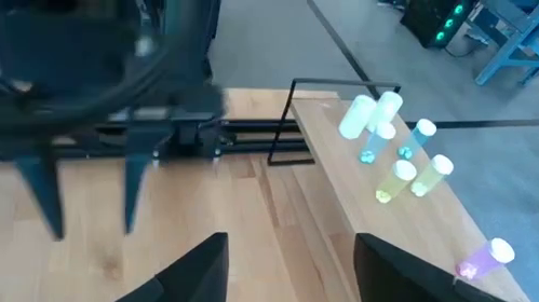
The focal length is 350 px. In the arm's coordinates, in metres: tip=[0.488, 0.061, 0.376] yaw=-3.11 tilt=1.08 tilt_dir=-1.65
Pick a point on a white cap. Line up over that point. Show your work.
White cap: pixel (500, 249)
Where the gripper would land: below the image
Offset right in the image ≈ 0.305 m
Offset up in the image ≈ 0.139 m
Image right, in the arm's axes = (cos(yaw), sin(yaw)) = (cos(-3.11), sin(-3.11)) = (-1.000, -0.032)
Image up, in the arm's axes = (-sin(yaw), cos(yaw)) = (0.032, -1.000)
Move = offset right × image right + offset up × image up = 0.305 × (-1.000, -0.032) + 0.139 × (0.032, -1.000) = (-0.301, -0.149) m
Goal = tip + move = (0.488, 0.061) + (-0.301, -0.149) = (0.187, -0.088) m
Length of the move = √((-0.301)² + (-0.149)²) = 0.336 m
Lined up before moving (within 0.02 m)? 0.336 ≥ 0.02, so no
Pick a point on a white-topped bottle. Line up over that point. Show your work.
White-topped bottle: pixel (356, 118)
Where the gripper would land: below the image
Offset right in the image ≈ 0.180 m
Offset up in the image ≈ 0.351 m
Image right, in the arm's axes = (cos(yaw), sin(yaw)) = (cos(-3.11), sin(-3.11)) = (-1.000, -0.032)
Image up, in the arm's axes = (-sin(yaw), cos(yaw)) = (0.032, -1.000)
Move = offset right × image right + offset up × image up = 0.180 × (-1.000, -0.032) + 0.351 × (0.032, -1.000) = (-0.169, -0.357) m
Goal = tip + move = (0.488, 0.061) + (-0.169, -0.357) = (0.319, -0.296) m
Length of the move = √((-0.169)² + (-0.357)²) = 0.395 m
Lined up before moving (within 0.02 m)? 0.395 ≥ 0.02, so no
